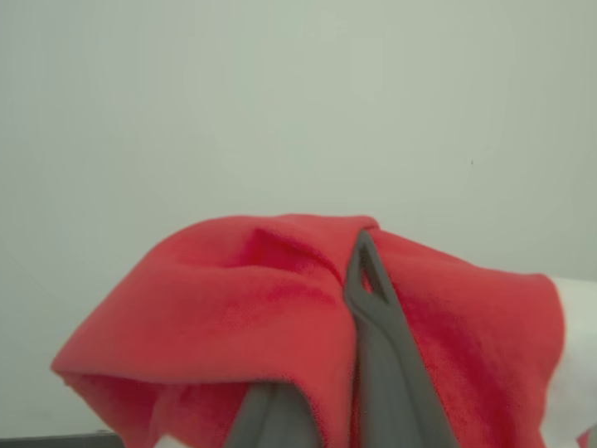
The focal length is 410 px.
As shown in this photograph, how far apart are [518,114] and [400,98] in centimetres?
22.7

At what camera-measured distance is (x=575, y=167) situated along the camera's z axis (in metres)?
0.772

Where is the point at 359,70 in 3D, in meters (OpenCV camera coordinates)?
(0.098, -0.246, 0.659)

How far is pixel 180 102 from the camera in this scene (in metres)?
0.648

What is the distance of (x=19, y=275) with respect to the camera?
0.717 meters

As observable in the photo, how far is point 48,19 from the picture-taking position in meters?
0.584

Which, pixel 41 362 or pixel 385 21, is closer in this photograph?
pixel 385 21

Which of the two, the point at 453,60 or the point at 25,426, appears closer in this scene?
the point at 453,60

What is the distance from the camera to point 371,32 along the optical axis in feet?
2.085

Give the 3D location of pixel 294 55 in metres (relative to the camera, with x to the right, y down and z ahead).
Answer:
(-0.006, -0.261, 0.640)

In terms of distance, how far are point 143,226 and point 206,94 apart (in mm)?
249

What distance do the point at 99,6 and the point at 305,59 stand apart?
0.985 feet

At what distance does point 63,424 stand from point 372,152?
0.817m

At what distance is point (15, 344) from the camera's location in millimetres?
761

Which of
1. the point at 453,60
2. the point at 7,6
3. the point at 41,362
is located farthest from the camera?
the point at 41,362

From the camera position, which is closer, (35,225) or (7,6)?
(7,6)

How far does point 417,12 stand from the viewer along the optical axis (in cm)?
62.9

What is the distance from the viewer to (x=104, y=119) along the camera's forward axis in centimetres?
64.5

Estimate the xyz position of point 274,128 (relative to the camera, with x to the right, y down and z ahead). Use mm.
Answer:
(-40, -157, 681)

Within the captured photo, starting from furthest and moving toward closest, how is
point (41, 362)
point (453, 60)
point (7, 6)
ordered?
1. point (41, 362)
2. point (453, 60)
3. point (7, 6)

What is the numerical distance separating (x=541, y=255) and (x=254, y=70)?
0.686 meters

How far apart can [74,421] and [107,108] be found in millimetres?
632

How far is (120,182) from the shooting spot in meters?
0.682
